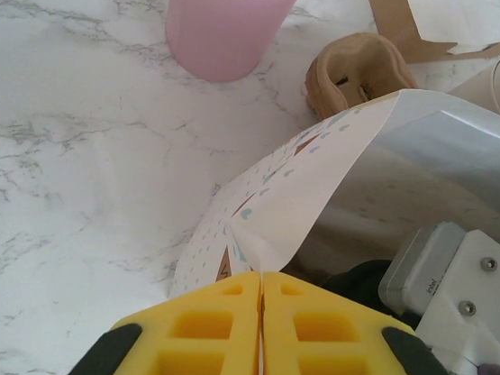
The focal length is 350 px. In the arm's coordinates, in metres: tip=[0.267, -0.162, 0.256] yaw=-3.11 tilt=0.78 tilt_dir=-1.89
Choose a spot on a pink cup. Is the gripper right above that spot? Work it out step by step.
Pink cup: pixel (227, 10)
Where the gripper would land: (176, 266)
Gap right in the picture ≈ 0.015 m
Gap up in the picture ≈ 0.188 m
Picture right, in the arm's axes = (cos(yaw), sin(yaw)) = (cos(-3.11), sin(-3.11)) = (-1.000, -0.032)
Picture up, in the arm's axes = (-sin(yaw), cos(yaw)) = (0.032, -1.000)
Move = gap right × picture right + gap up × picture up = 0.015 × (-1.000, -0.032) + 0.188 × (0.032, -1.000) = (-0.009, -0.188) m
Goal = tip + move = (0.267, -0.162) + (-0.009, -0.188) = (0.258, -0.350) m
Distance to move = √((-0.009)² + (-0.188)²) = 0.188 m
Lined up (within 0.02 m)? 0.188 ≥ 0.02, so no
